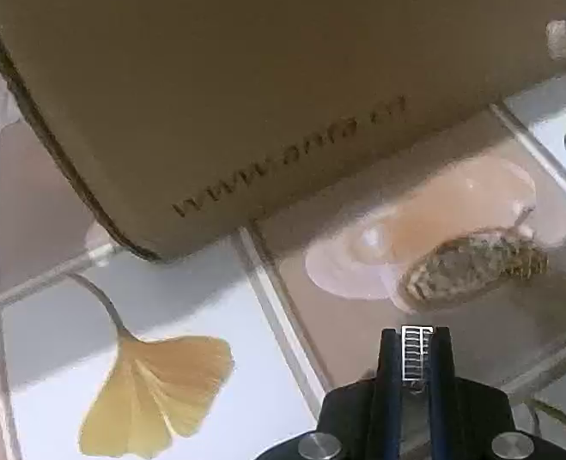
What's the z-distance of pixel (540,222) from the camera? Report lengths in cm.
14.5 centimeters.
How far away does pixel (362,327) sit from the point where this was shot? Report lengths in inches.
5.5 inches.
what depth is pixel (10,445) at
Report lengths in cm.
13.9 centimeters.
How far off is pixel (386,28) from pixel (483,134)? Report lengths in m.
0.062 meters.
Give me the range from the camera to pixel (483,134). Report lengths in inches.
6.6 inches.
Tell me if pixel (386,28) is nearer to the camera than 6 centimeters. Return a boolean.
False
